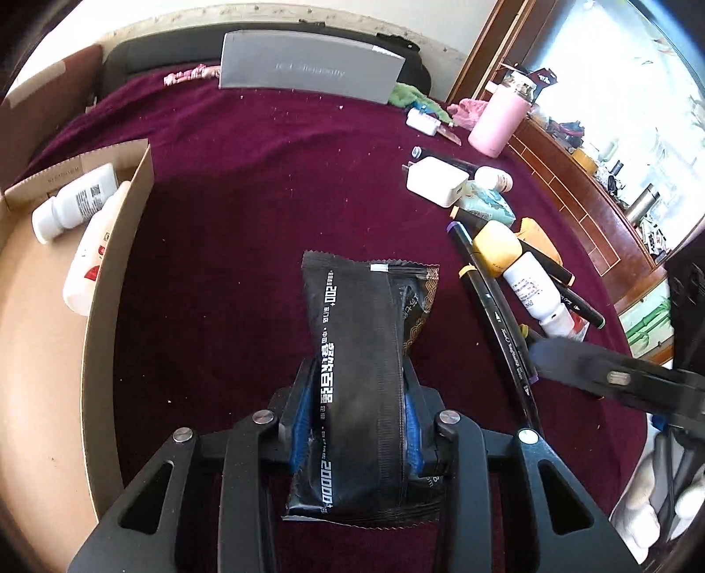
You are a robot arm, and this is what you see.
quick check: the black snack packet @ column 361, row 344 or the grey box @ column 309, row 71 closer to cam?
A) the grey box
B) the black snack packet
B
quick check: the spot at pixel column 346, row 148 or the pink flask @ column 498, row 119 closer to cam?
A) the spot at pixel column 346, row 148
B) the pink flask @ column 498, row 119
A
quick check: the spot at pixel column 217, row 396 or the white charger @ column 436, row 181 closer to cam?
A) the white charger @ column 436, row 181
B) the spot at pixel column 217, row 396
B
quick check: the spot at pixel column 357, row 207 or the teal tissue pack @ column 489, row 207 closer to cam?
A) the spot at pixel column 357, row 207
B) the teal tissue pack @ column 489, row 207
A
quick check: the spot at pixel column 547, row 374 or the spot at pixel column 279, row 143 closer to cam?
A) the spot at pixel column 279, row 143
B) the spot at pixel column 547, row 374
B
